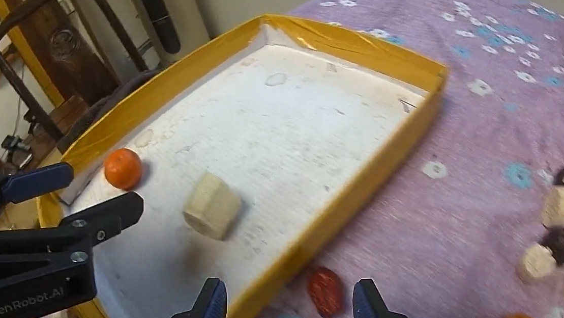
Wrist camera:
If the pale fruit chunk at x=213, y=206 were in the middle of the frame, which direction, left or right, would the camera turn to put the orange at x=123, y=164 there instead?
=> Left.
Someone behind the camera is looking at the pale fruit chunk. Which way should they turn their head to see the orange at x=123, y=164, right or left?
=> Left.
